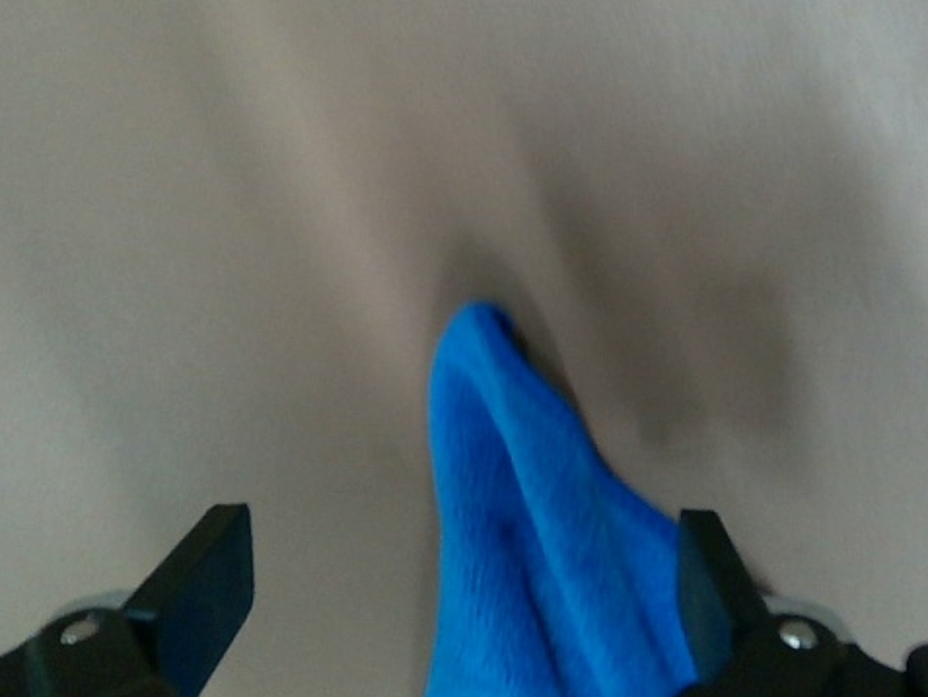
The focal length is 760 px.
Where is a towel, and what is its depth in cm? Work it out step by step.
Location: (559, 622)
Edge pixels: (440, 511), (658, 511)
Span in pixels = 658 - 440 = 218 px
Physical span ≈ 5.7 cm
Distance = focal length × physical span / span in pixels = 760 × 5.7 / 218 = 19.9 cm
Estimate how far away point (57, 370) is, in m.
0.24
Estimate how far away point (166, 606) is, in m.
0.11
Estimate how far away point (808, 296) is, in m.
0.18
